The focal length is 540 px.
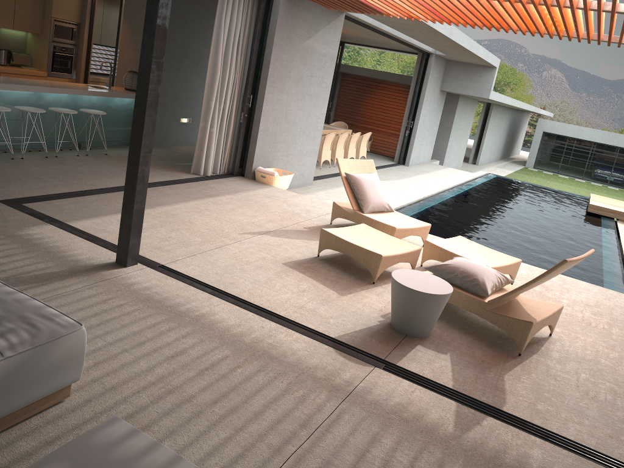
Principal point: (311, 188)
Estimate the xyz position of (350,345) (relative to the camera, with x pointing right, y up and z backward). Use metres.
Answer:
(0.26, -1.07, -3.69)

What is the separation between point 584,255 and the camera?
13.5ft

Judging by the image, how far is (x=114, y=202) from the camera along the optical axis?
5952 millimetres

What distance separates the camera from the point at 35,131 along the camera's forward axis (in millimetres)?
7580

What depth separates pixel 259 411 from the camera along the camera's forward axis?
9.20 feet

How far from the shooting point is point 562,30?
6673mm

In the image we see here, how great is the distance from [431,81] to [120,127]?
9.57m

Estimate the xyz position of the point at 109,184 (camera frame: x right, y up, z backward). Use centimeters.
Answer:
(-246, 5, -654)

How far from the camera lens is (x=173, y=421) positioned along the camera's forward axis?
260cm

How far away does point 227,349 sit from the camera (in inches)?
131

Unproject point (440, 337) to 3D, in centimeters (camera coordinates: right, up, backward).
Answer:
(99, -114, -413)

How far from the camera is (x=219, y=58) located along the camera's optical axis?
25.0 ft

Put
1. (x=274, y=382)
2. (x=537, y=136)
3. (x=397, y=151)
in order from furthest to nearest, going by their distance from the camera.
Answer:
1. (x=537, y=136)
2. (x=397, y=151)
3. (x=274, y=382)

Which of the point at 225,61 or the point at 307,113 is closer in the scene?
the point at 225,61

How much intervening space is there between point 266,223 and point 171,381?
3390mm

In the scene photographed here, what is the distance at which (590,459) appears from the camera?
293 centimetres

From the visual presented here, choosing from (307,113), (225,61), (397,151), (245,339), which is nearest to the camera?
(245,339)

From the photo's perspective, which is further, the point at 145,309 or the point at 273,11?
the point at 273,11

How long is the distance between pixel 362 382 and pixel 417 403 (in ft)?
1.10

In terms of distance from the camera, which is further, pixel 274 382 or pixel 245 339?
pixel 245 339

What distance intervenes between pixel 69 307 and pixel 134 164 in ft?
3.79

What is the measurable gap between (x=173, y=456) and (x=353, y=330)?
210 centimetres

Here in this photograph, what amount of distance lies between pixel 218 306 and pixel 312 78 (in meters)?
6.19
